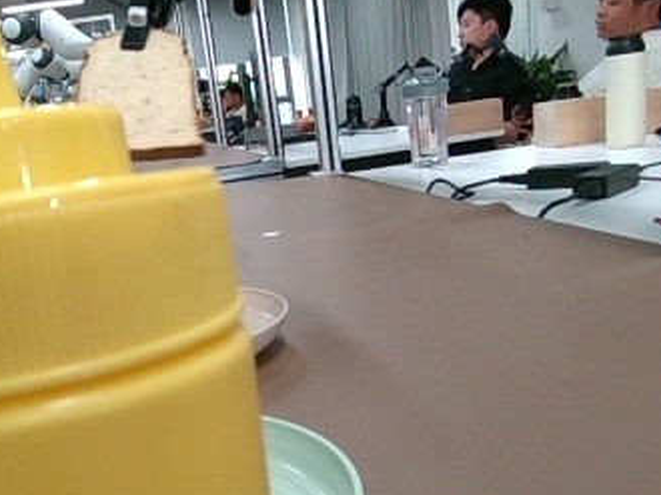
Q1. In three-dimensional space, how far apart are the spot at (201,329) and the yellow squeeze bottle at (31,471)? [millimetres] Return JSON.
A1. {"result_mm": 26}

Q2. How far from the camera would you say the spot at (329,347) is? [millimetres] Return JSON.
A2. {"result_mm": 553}

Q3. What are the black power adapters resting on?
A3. The black power adapters are on the white table.

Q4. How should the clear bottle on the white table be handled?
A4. Grip it gently and keep it upright

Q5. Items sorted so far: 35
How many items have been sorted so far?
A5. So far, 35 items have been sorted.

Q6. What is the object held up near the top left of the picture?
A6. A slice of bread

